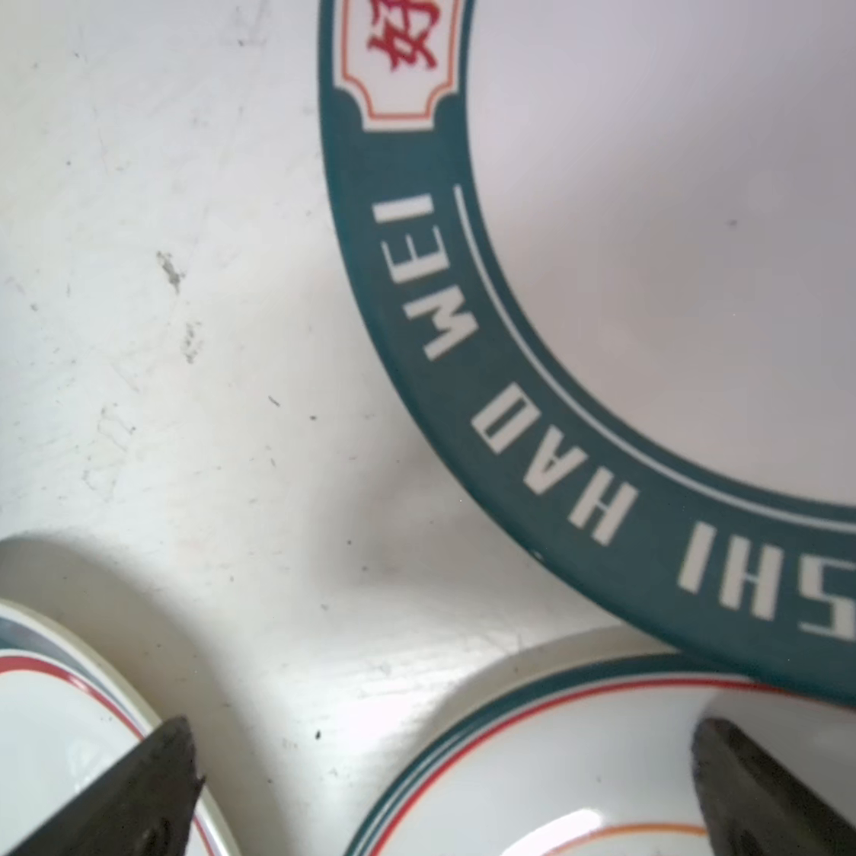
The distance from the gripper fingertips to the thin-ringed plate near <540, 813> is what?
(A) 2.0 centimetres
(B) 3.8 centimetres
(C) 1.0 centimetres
B
